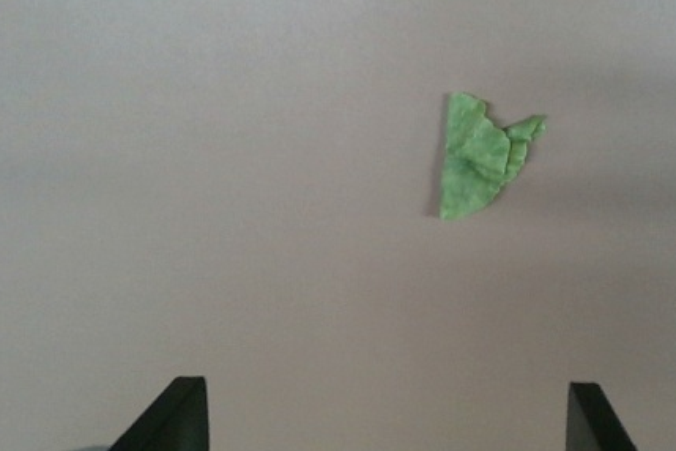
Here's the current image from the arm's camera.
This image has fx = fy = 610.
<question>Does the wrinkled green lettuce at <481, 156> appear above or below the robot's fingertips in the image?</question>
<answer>Above.</answer>
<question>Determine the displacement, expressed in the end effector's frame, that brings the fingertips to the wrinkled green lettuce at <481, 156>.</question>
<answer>Right by 60 millimetres, up by 50 millimetres and forward by 410 millimetres.</answer>
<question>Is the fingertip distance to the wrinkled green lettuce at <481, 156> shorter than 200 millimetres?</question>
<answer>No.</answer>
